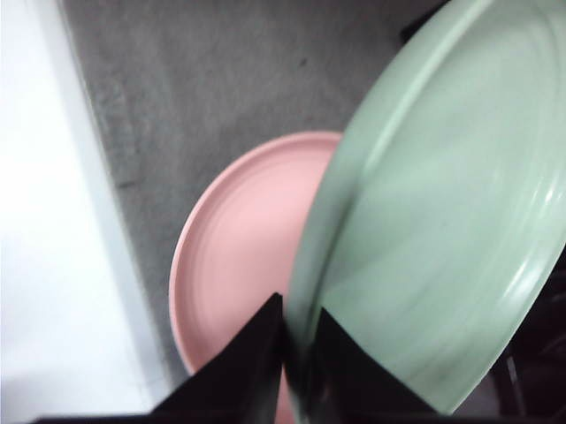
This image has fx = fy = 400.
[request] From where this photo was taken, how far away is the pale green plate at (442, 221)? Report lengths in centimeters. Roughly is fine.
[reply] It's 16 cm away.
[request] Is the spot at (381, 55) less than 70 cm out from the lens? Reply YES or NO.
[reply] YES
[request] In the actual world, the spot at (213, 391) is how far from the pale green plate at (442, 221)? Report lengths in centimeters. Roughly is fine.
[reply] About 12 cm, straight-line.
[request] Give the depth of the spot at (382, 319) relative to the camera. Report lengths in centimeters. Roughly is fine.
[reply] Maybe 17 cm.
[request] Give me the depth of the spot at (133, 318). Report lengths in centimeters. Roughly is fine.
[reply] Estimated at 25 cm.
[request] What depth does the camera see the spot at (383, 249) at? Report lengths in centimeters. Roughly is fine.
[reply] 14 cm or so.
